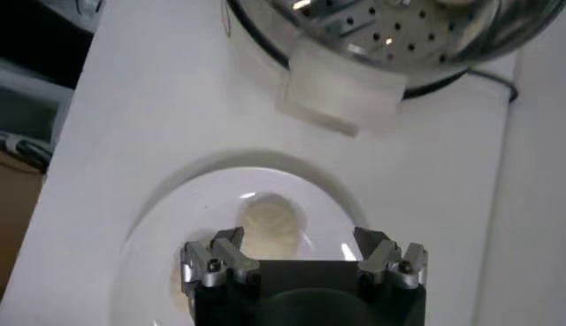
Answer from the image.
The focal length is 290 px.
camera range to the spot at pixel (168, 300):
0.338 m.
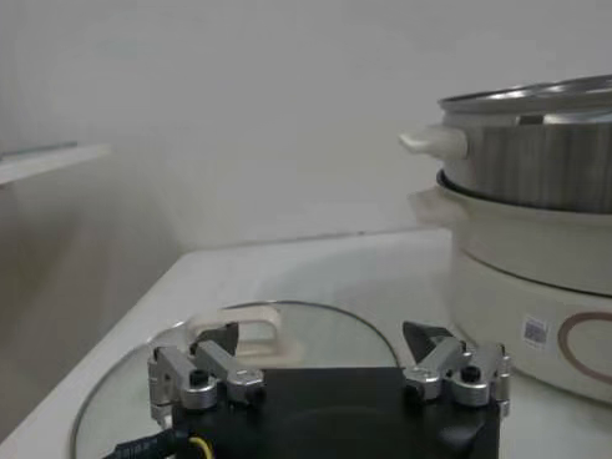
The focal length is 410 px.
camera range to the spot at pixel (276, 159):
0.689 m.
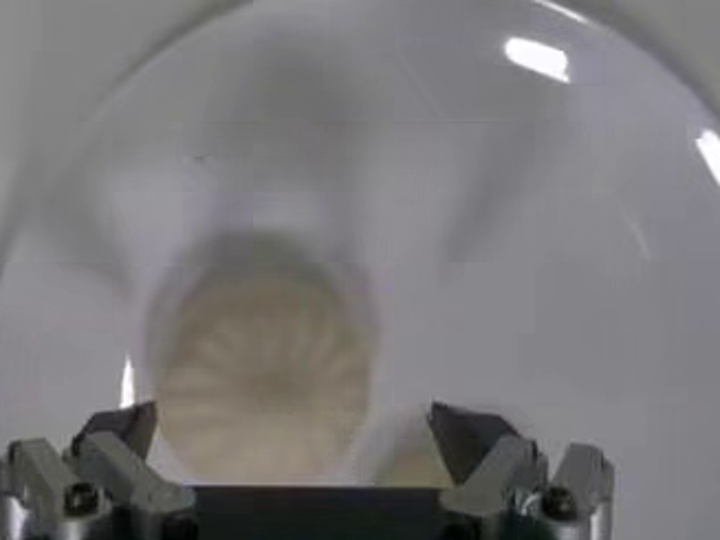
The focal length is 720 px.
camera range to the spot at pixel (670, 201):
0.310 m.
